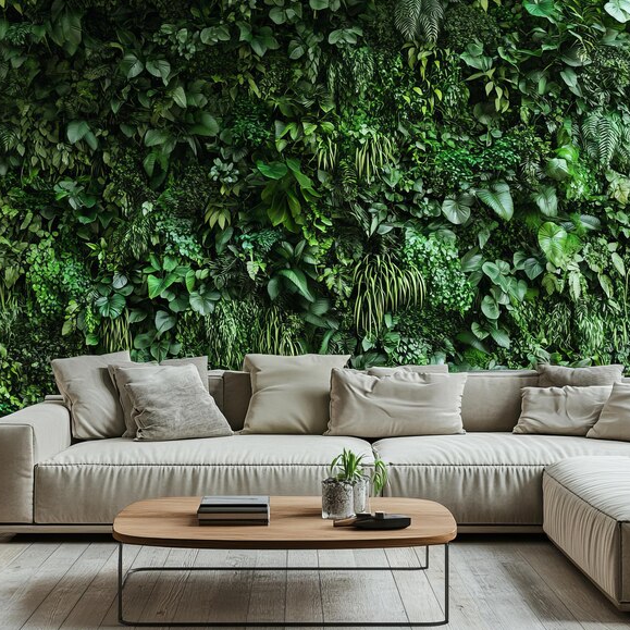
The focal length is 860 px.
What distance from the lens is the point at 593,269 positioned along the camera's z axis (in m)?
5.14

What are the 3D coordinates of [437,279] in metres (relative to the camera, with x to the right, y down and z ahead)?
(0.73, -0.21, 5.10)

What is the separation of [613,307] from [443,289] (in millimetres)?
1028

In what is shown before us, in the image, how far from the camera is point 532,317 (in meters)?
5.17

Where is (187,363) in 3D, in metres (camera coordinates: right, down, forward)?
(-0.64, 0.25, 4.34)

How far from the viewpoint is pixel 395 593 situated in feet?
9.64

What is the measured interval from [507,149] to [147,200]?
218 cm

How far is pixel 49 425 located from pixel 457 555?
5.95 feet

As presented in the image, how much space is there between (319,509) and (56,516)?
49.4 inches

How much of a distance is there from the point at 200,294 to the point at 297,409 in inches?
48.6

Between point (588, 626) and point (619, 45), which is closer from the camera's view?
point (588, 626)

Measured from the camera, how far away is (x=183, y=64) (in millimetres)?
5152

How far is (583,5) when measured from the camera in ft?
17.0

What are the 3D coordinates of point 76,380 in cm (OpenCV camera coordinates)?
(-114, 31, 413)

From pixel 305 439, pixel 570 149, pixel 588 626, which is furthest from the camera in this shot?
pixel 570 149

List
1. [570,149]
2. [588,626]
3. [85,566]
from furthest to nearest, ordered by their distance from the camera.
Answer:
[570,149]
[85,566]
[588,626]

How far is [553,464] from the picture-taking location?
3611mm

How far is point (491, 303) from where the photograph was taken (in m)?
5.11

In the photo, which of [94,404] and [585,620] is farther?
[94,404]

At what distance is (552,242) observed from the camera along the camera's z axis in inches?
199

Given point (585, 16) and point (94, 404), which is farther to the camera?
point (585, 16)

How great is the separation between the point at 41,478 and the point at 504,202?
301cm

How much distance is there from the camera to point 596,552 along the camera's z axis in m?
2.81
